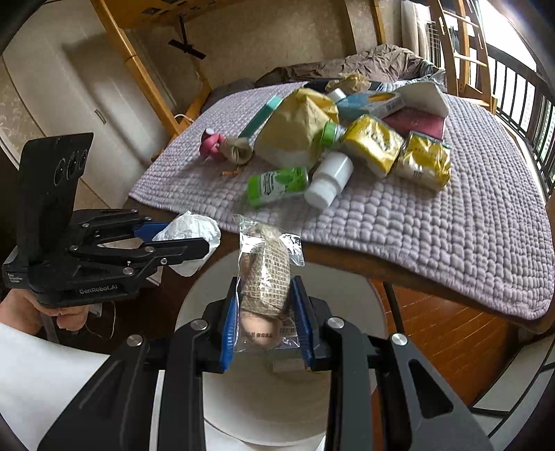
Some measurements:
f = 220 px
Prompt: Where would the dark red book land, bottom or top, once the image is given a quarter-turn clockwise?
Response: bottom

Prompt: If columns are counted from the image's left edge, is the white bottle located at (330, 177)'s column number minus the yellow printed packet located at (425, 159)'s negative or positive?
Response: negative

Prompt: Mirror the photo across its vertical centre line. From the yellow printed packet located at (425, 159), which way is the white bottle located at (330, 177) now, right or left?
Response: right

